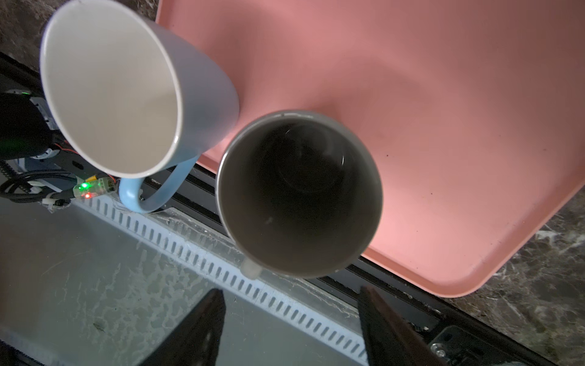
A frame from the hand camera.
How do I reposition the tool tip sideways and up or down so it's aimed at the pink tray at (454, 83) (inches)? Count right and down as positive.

[5.4, -3.1]

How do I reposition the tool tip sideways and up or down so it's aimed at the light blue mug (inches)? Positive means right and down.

[-4.2, -2.8]

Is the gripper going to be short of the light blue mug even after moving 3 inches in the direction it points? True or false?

True

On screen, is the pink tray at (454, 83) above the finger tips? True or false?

True

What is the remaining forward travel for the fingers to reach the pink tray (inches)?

4.8

